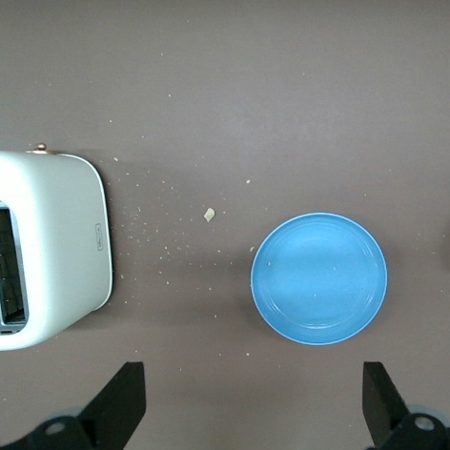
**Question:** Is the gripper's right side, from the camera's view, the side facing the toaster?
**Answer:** no

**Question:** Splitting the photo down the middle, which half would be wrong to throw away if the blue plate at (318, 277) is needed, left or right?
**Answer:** right

